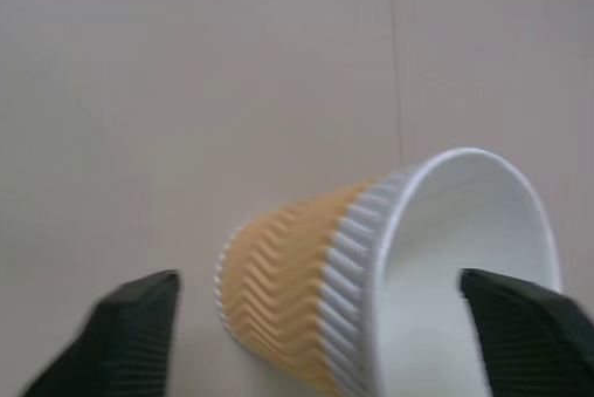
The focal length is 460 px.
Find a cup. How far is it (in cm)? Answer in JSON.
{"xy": [337, 285], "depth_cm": 10.4}
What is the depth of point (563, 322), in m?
0.07
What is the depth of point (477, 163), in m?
0.12
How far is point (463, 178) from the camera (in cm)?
12.5
